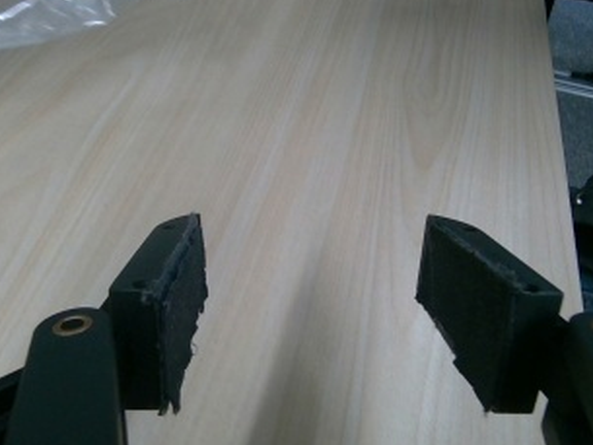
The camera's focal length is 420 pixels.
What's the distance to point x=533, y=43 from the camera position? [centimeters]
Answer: 27.0 cm from the camera.
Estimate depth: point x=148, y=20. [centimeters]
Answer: Looks like 25.2 cm.
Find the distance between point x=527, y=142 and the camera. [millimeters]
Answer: Its depth is about 223 mm.
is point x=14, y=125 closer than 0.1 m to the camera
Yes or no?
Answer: No.
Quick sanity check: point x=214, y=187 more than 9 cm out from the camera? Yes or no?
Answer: Yes.
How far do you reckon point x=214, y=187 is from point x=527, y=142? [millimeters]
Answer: About 162 mm apart.
